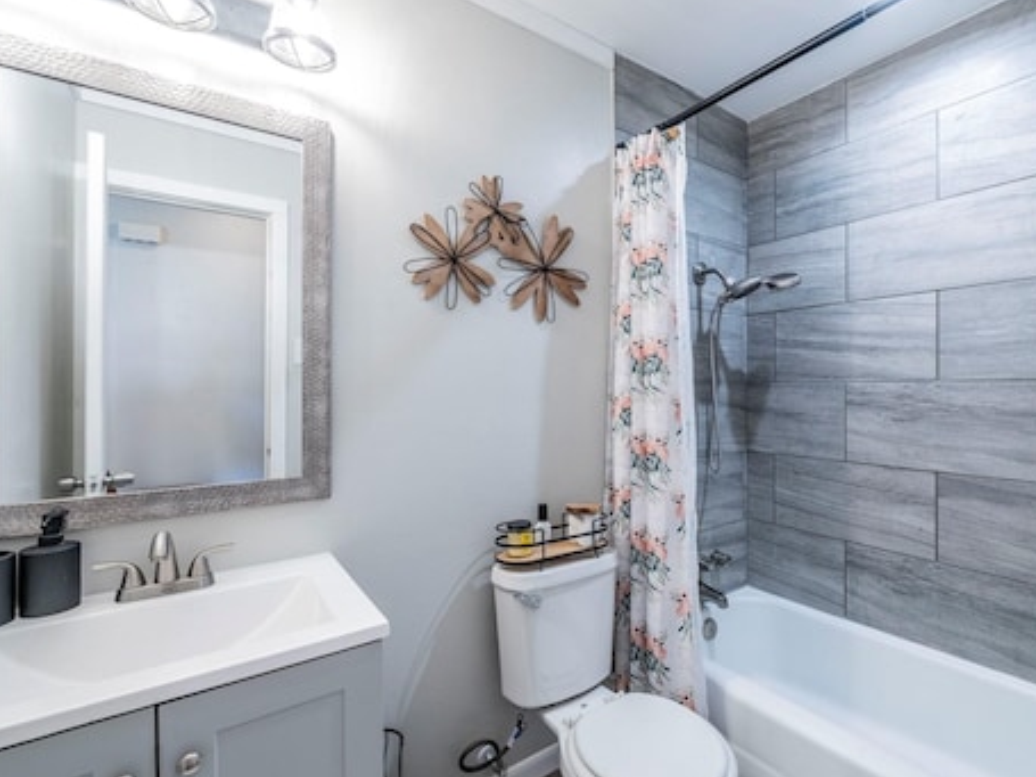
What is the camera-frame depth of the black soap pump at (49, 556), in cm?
101.1
